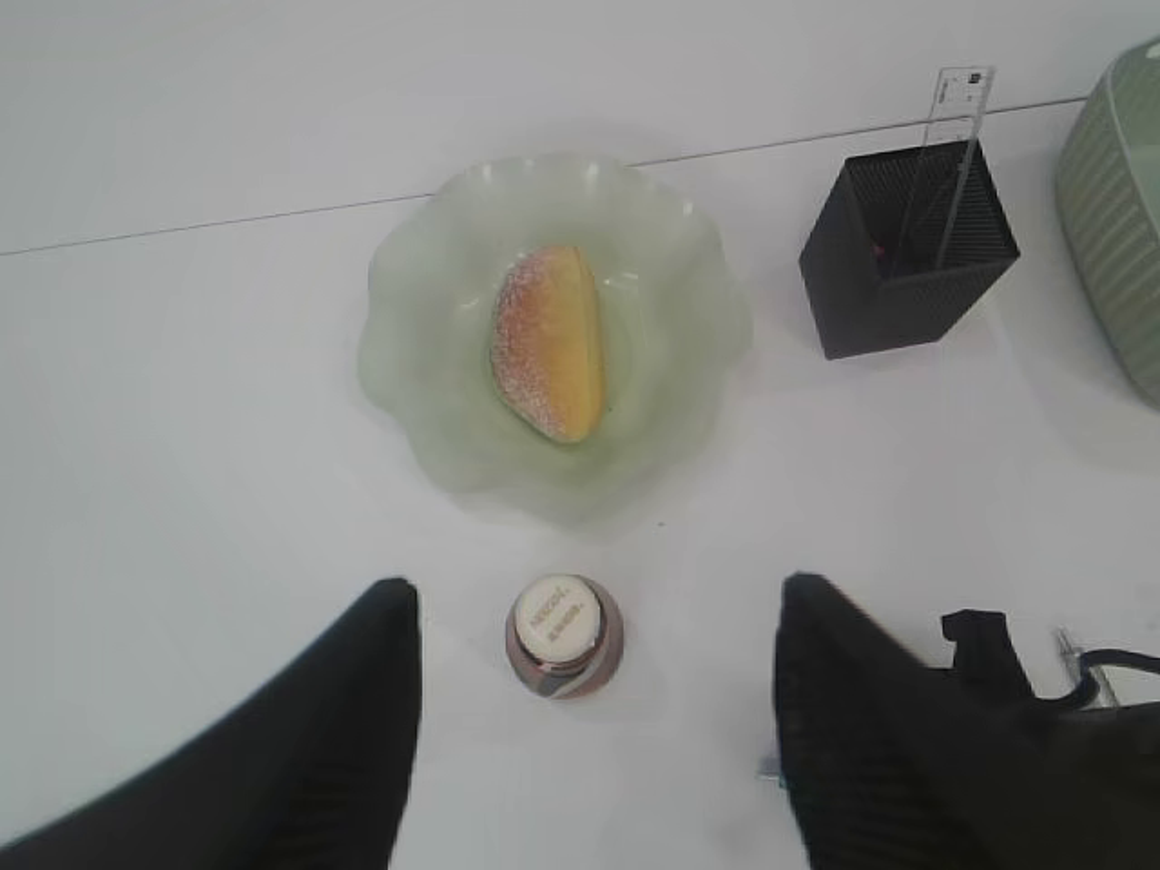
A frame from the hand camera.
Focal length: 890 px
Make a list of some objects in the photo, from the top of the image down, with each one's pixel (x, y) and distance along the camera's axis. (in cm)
- clear plastic ruler: [956, 115]; 45.5 cm
- green basket: [1108, 171]; 50.4 cm
- black mesh pen holder: [878, 270]; 45.2 cm
- pale green bowl: [676, 316]; 53.7 cm
- bread piece: [546, 348]; 48.3 cm
- small jar with lid: [564, 635]; 33.4 cm

